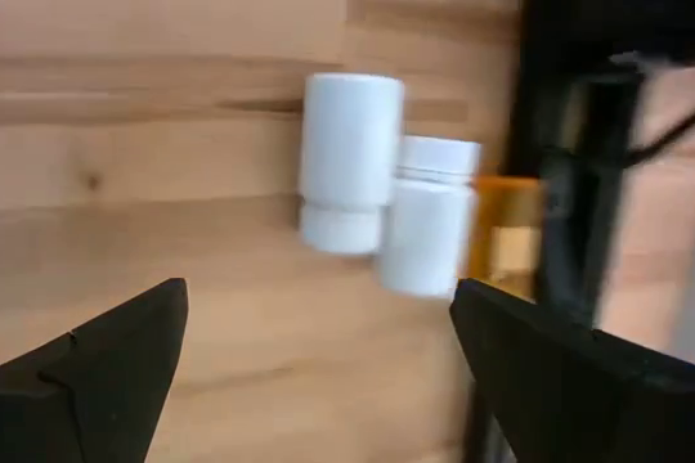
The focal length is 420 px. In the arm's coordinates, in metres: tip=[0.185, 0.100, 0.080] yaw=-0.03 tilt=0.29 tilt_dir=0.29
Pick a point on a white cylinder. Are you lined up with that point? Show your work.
White cylinder: at (352, 130)
Going straight down, the gripper lands at: (251, 210)
Gap right in the picture ≈ 0.037 m
Gap up in the picture ≈ 0.041 m
Picture right, in the arm's axes = (cos(yaw), sin(yaw)) = (cos(-0.03), sin(-0.03)) = (1.000, -0.030)
Picture up, in the arm's axes = (-sin(yaw), cos(yaw)) = (0.030, 1.000)
Move = gap right × picture right + gap up × picture up = 0.037 × (1.000, -0.030) + 0.041 × (0.030, 1.000) = (0.038, 0.040) m
New position = tip + move = (0.185, 0.100) + (0.038, 0.040) = (0.223, 0.140) m
Length of the move = √(0.038² + 0.040²) = 0.055 m
Lined up (within 0.02 m)? 0.055 ≥ 0.02, so no
